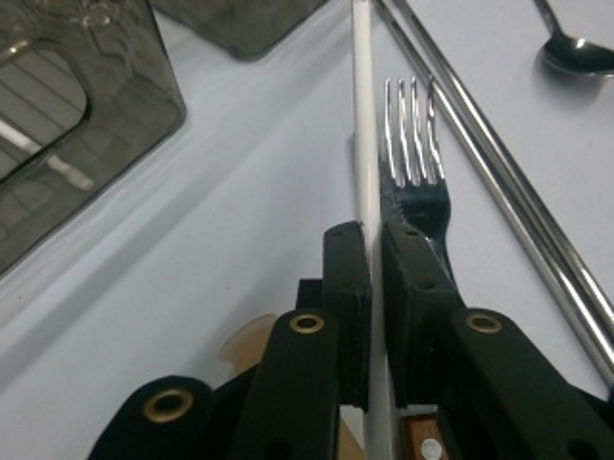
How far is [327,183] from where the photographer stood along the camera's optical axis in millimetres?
166

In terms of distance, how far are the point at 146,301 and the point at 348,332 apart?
0.092 meters

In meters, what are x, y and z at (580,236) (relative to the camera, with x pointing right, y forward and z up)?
(0.107, 0.156, -0.003)

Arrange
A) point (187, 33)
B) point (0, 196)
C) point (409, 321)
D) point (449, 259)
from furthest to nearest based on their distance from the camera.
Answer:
point (187, 33)
point (449, 259)
point (0, 196)
point (409, 321)

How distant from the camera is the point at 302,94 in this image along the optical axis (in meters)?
0.186

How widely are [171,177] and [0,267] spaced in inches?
2.50

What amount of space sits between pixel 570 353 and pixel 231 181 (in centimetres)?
13.8

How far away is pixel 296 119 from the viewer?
0.180m

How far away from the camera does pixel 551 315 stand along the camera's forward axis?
14.2 centimetres

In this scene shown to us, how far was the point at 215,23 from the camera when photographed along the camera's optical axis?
0.184 m

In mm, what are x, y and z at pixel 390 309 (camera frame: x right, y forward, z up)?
(17, 86, -17)

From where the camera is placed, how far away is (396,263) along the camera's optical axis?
85 mm

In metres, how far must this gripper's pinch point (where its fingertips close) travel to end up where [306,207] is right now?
0.053

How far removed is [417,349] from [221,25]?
0.541 ft

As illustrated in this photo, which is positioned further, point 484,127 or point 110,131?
point 484,127

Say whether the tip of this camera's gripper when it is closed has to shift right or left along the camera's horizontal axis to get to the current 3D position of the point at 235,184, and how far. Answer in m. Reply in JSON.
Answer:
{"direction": "left", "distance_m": 0.044}

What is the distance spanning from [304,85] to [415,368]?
146 millimetres

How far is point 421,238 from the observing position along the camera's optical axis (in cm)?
9.5

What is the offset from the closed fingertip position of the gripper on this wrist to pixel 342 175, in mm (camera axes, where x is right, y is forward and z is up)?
(-2, 55, 29)

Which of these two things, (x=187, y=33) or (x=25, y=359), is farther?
(x=187, y=33)

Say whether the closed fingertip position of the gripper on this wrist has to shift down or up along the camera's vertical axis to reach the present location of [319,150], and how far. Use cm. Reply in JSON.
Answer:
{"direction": "up", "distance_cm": 4.0}

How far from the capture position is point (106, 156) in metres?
0.153

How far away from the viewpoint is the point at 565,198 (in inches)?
6.42

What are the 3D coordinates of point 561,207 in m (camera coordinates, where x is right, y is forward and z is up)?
(0.103, 0.161, 0.009)

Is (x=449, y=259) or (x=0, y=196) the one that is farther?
(x=449, y=259)

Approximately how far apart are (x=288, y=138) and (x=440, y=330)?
0.399 feet

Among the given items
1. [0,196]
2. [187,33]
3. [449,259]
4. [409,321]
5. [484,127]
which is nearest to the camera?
[409,321]
